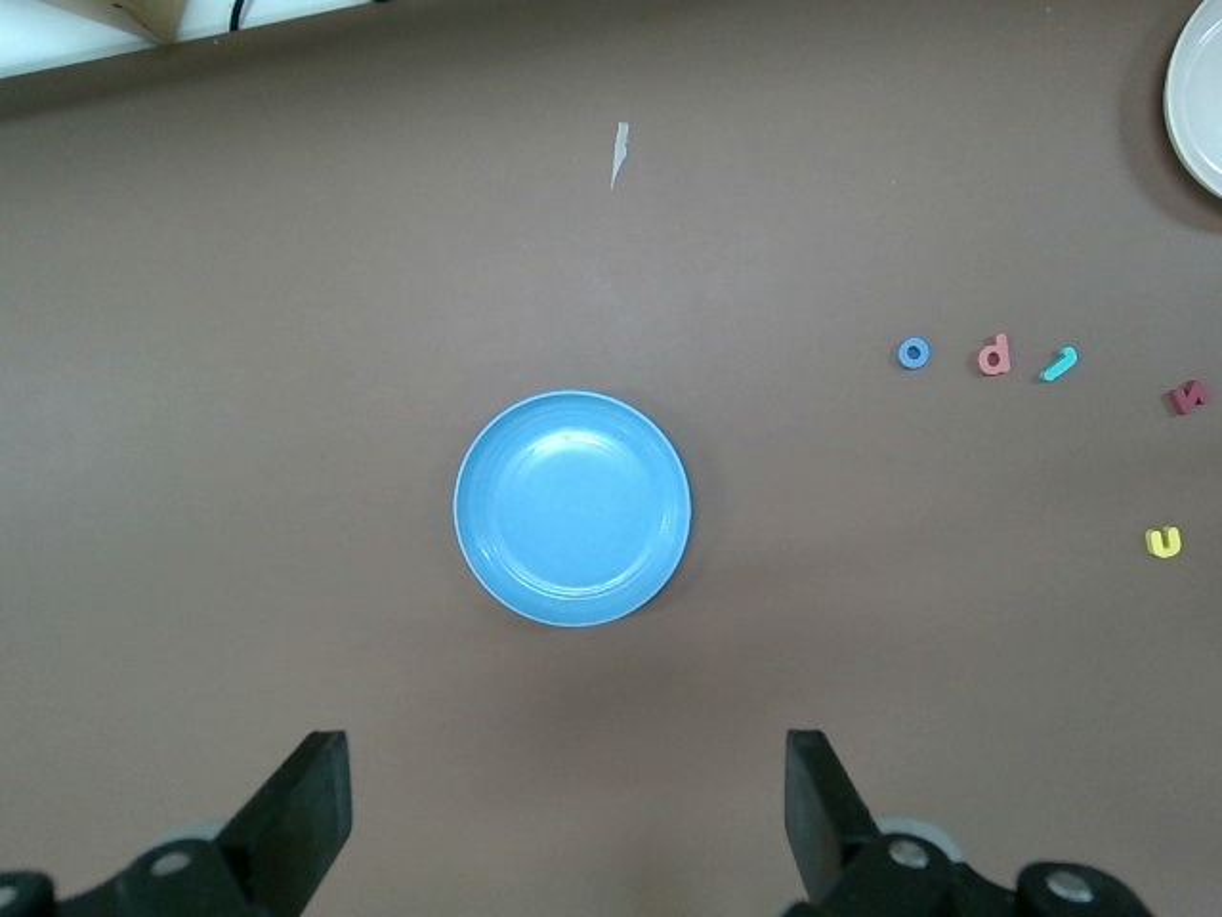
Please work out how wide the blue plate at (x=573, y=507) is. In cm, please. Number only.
19.8
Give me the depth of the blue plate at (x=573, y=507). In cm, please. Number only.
63.0
